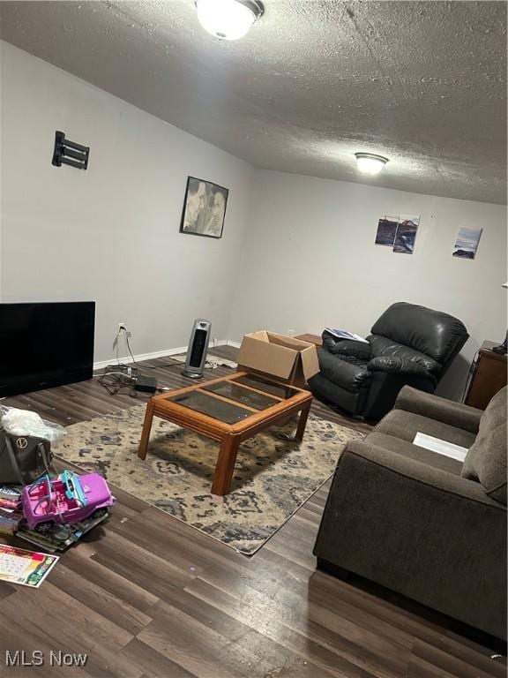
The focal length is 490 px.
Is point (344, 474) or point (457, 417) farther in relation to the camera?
point (457, 417)

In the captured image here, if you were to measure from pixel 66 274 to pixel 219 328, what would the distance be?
2.67m

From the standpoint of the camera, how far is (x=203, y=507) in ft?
8.30

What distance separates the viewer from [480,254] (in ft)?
16.6

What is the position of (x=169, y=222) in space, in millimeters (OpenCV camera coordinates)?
(-822, -1141, 4797)

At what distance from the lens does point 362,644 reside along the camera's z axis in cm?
186

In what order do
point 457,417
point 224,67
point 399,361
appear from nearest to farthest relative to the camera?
point 224,67, point 457,417, point 399,361

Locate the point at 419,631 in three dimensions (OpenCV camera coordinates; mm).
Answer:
(670, 1184, 1990)

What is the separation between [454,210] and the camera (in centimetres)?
513

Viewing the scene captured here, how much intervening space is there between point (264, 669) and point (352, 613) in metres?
0.51

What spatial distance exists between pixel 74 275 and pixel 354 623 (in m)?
3.13

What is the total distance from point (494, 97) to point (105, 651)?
9.20 feet

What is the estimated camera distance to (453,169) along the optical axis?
3.85 metres

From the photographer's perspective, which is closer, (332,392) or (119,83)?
(119,83)

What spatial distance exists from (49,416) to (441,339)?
336 cm

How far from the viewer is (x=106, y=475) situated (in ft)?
8.71

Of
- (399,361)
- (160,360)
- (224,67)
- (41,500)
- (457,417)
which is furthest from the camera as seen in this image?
(160,360)

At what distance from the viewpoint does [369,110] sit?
290cm

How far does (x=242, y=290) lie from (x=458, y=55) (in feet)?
14.7

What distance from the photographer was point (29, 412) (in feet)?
8.52

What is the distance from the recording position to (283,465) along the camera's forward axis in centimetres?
321

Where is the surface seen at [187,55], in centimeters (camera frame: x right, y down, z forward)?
(-35, -151, 262)

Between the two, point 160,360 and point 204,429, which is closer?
point 204,429
